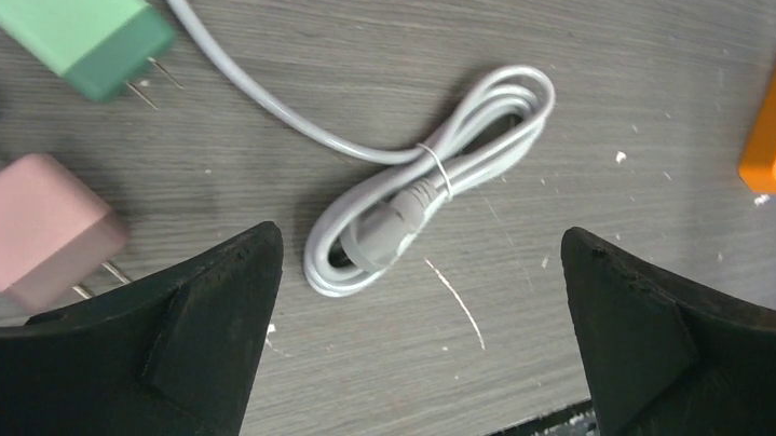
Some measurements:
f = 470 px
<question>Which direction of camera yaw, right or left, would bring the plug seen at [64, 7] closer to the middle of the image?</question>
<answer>left</answer>
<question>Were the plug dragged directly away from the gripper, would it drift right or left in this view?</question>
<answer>left</answer>
